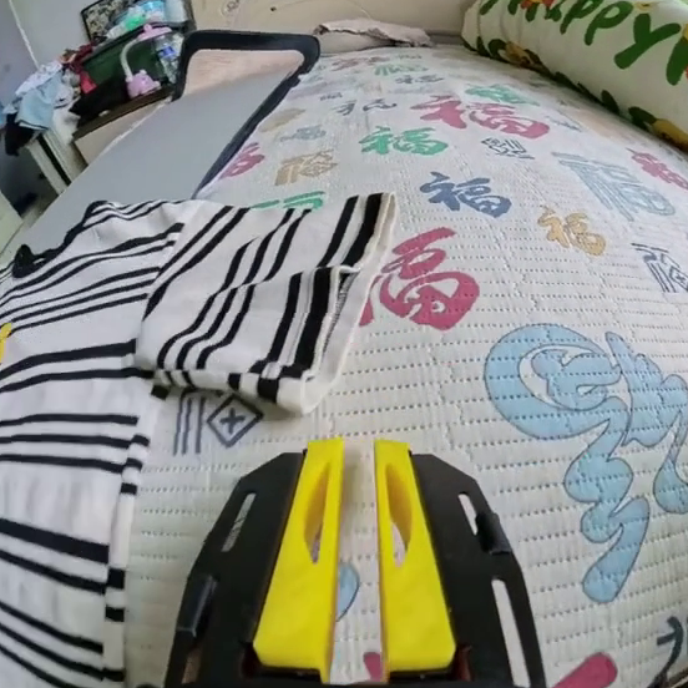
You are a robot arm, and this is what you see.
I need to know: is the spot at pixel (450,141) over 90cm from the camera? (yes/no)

No

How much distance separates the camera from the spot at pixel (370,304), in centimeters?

25.9cm

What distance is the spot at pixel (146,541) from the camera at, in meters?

0.175m

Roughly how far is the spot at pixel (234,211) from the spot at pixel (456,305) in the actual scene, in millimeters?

256mm

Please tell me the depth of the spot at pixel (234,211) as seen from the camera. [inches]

14.4in

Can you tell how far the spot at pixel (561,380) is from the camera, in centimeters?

20.3cm

